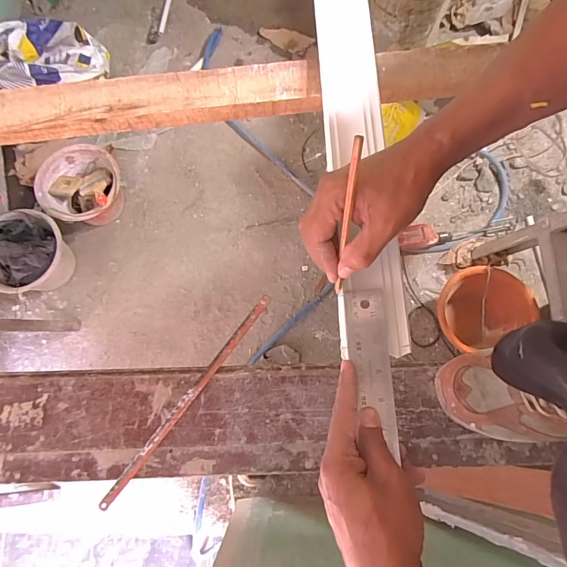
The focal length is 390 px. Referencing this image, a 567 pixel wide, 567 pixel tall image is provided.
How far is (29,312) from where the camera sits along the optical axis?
1.235m

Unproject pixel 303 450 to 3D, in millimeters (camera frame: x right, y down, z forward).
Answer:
(24, 204, 478)

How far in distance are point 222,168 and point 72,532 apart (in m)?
1.261

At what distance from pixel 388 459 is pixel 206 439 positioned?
0.790 ft

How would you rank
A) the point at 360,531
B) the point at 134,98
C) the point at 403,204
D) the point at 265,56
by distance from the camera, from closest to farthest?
the point at 360,531 → the point at 403,204 → the point at 134,98 → the point at 265,56

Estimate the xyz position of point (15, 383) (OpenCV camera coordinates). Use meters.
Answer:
(-0.328, 0.122, 0.479)

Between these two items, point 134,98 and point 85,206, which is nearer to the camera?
point 134,98

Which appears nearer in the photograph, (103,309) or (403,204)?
(403,204)

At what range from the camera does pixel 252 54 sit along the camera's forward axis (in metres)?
1.532

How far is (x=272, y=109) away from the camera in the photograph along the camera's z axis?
1.603 feet

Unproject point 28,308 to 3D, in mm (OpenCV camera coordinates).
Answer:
(-806, 78, 1238)

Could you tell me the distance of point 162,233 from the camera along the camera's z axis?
1307mm

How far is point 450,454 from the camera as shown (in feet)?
1.588

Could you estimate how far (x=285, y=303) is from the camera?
1.250 metres

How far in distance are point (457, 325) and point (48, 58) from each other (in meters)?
1.564

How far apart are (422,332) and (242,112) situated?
955 mm

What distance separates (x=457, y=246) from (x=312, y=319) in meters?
0.503

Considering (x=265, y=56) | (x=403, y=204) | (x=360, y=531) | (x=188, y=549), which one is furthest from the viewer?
(x=265, y=56)

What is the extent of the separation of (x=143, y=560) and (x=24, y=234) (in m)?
1.035

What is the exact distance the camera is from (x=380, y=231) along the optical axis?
0.325 m

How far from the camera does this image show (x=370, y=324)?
376mm

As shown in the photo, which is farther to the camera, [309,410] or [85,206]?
[85,206]

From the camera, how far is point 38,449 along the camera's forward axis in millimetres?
458
